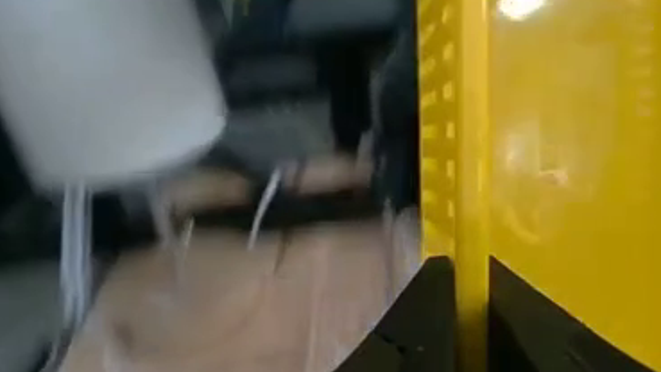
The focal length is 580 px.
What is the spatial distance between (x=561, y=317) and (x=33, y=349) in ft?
2.08

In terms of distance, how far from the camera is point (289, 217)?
0.69 metres

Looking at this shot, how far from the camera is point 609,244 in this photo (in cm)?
18.9

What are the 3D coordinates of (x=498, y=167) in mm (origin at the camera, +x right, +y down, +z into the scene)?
(55, -6, 184)

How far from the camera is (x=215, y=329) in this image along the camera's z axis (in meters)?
0.56

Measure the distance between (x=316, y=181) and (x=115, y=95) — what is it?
378 millimetres

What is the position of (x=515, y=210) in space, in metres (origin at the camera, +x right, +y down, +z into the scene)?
(0.061, 0.008, 0.185)

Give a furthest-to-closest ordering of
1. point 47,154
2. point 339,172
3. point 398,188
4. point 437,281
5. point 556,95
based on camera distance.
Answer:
point 339,172
point 398,188
point 47,154
point 556,95
point 437,281

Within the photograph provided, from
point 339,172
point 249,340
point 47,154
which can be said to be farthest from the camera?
point 339,172

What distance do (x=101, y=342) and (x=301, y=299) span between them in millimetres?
193

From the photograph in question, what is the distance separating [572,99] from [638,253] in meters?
0.06

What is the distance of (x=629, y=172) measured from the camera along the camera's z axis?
7.47 inches

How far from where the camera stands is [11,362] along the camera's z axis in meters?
0.60

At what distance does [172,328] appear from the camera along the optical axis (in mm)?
543

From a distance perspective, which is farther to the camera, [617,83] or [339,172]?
[339,172]

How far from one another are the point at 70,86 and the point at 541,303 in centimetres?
42.2

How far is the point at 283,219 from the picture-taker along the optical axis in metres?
0.69

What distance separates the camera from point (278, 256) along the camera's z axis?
0.67 metres

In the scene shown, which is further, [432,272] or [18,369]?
[18,369]

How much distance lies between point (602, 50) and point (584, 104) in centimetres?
2.0

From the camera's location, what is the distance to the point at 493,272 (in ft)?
0.30

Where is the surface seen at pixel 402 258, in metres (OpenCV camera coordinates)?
(0.078, 0.077, 0.616)

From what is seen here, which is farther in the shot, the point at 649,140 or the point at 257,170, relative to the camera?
the point at 257,170
